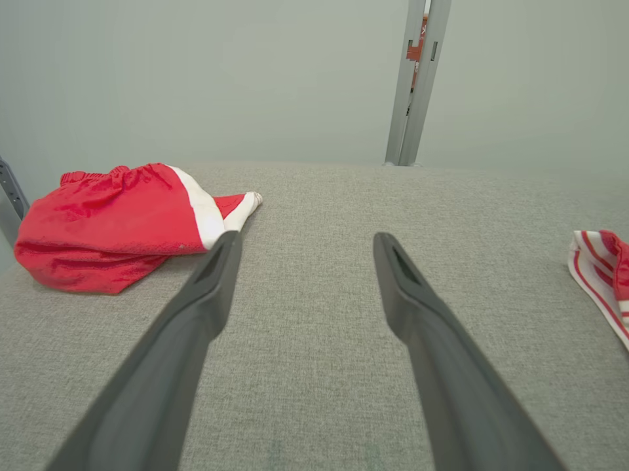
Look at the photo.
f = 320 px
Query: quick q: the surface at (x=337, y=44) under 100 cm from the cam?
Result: Yes.
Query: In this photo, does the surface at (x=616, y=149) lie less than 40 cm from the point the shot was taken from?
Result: No.
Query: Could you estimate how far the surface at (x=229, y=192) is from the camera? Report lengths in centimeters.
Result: 36.6
